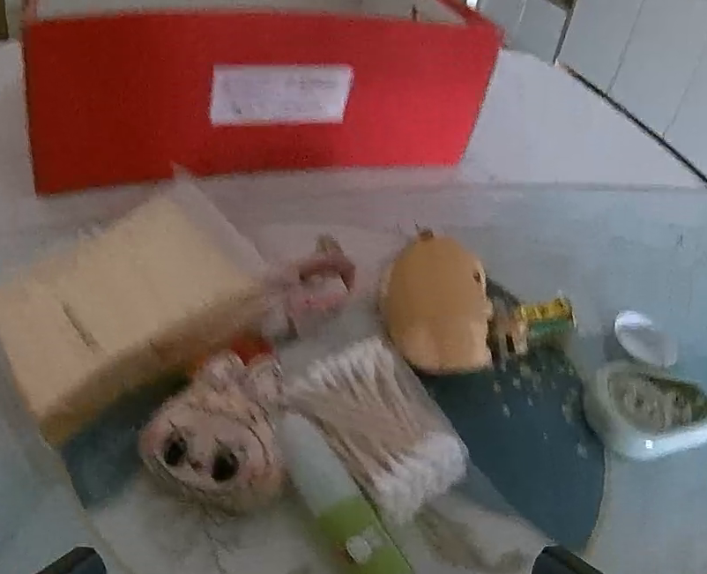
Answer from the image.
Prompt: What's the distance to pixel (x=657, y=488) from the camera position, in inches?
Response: 10.9 in

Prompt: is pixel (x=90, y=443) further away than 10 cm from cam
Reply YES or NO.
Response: YES

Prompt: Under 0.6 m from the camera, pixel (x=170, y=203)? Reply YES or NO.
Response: YES

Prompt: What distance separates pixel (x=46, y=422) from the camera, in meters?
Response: 0.219 m

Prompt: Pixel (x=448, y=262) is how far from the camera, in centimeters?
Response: 29.1 cm

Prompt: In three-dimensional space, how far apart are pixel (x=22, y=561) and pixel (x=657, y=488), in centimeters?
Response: 27.3 cm

